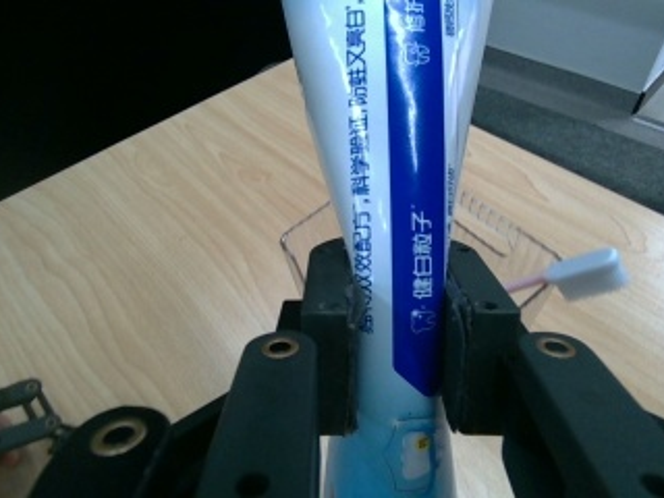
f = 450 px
As far as I can tell, the tube at pixel [399, 156] is 3.1 inches from the camera.
Of the surface at [57, 270] and the surface at [582, 384], nearest the camera position is the surface at [582, 384].
Of the surface at [185, 94] and the surface at [137, 403], the one in front from the camera's view is the surface at [137, 403].
